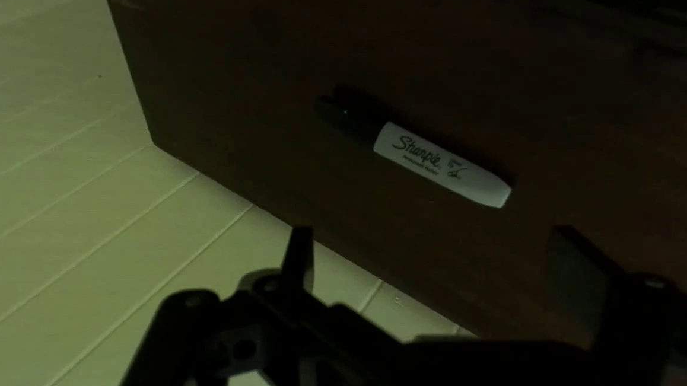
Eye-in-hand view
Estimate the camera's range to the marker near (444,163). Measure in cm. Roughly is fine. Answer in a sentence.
In camera coordinates, the marker near (444,163) has a depth of 28 centimeters.
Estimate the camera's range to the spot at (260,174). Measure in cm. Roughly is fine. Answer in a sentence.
In camera coordinates, the spot at (260,174) has a depth of 44 centimeters.
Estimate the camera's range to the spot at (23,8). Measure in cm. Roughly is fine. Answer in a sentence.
In camera coordinates, the spot at (23,8) has a depth of 76 centimeters.
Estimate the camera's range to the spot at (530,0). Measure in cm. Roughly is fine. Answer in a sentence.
In camera coordinates, the spot at (530,0) has a depth of 20 centimeters.
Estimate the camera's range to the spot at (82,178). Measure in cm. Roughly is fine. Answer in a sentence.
In camera coordinates, the spot at (82,178) has a depth of 52 centimeters.
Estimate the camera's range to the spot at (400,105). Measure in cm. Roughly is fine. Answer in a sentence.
In camera coordinates, the spot at (400,105) has a depth of 28 centimeters.
